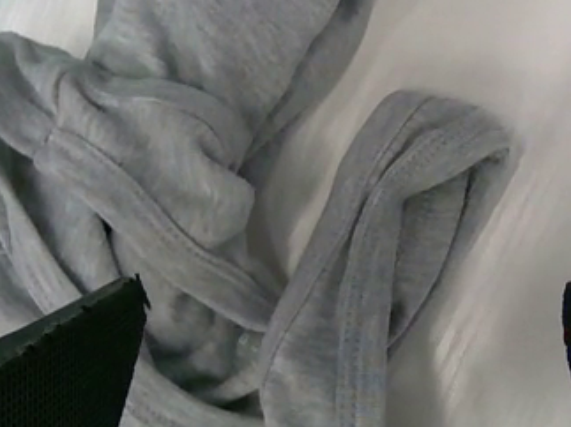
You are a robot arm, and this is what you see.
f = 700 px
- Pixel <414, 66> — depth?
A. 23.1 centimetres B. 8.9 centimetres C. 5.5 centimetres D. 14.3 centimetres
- A. 23.1 centimetres
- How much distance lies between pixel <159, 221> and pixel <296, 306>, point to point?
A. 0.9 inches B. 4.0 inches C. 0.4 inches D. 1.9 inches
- D. 1.9 inches
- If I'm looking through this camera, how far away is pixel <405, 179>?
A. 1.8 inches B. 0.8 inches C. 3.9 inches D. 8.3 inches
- D. 8.3 inches
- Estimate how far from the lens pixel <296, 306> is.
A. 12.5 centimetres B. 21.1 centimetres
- B. 21.1 centimetres
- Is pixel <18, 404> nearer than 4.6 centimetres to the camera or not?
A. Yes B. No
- B. No
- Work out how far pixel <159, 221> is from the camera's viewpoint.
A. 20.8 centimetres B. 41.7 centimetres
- A. 20.8 centimetres
